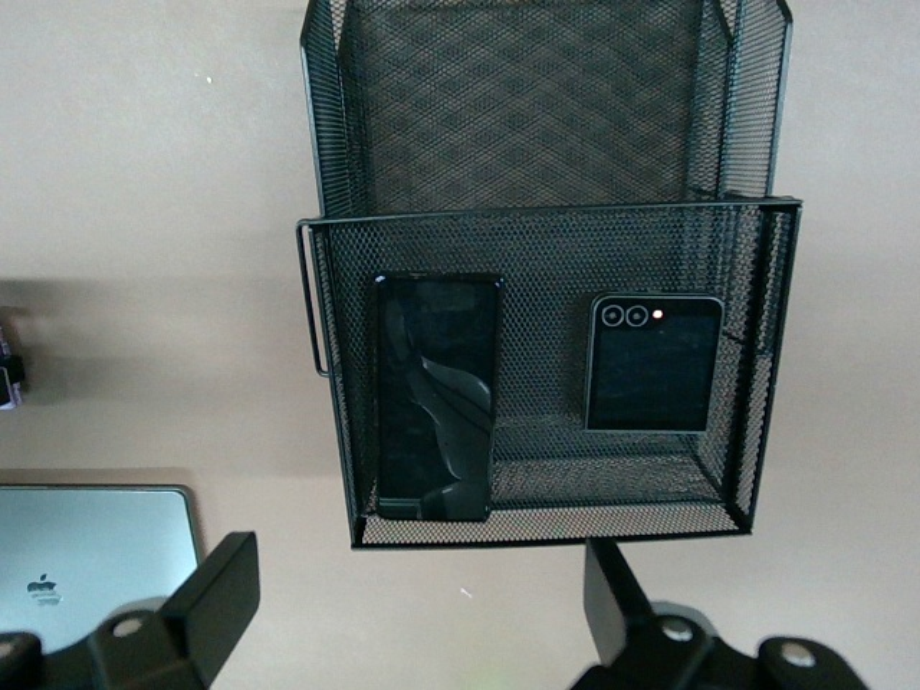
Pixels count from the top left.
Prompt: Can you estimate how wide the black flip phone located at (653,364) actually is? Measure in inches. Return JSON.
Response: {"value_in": 2.6}

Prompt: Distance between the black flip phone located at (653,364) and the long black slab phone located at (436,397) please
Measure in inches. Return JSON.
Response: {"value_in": 4.9}

